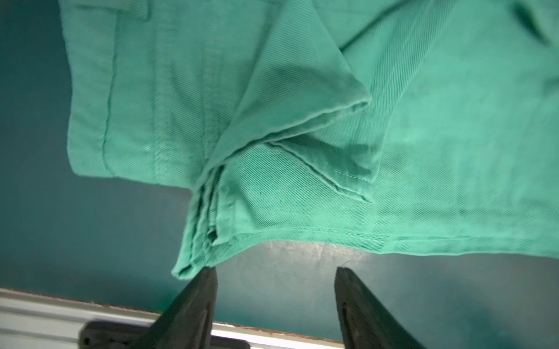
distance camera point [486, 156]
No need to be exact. 7 in.
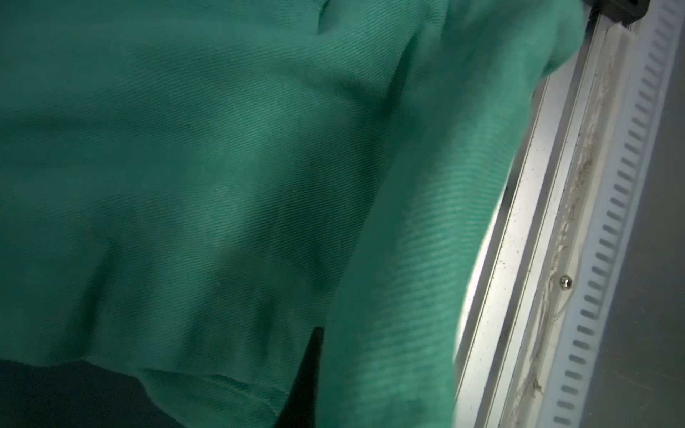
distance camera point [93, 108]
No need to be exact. 4 in.
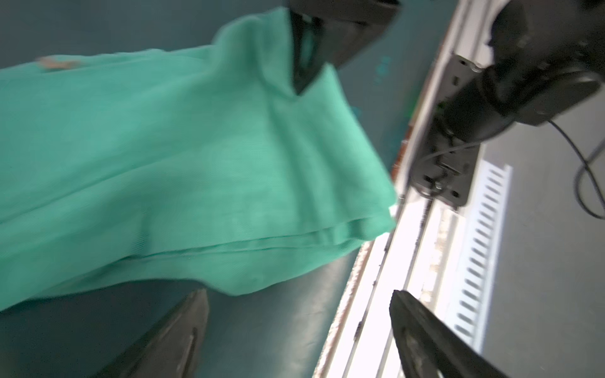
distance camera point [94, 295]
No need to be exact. 7 in.
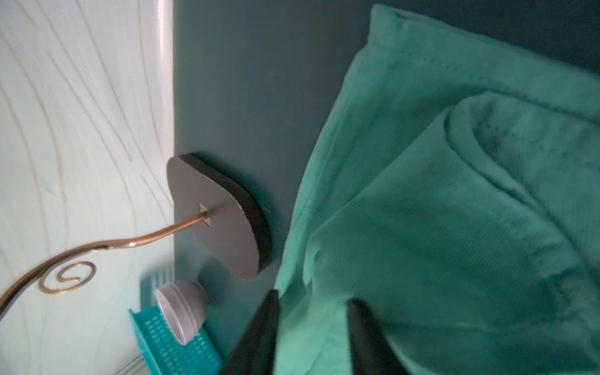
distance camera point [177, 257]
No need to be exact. 19 in.
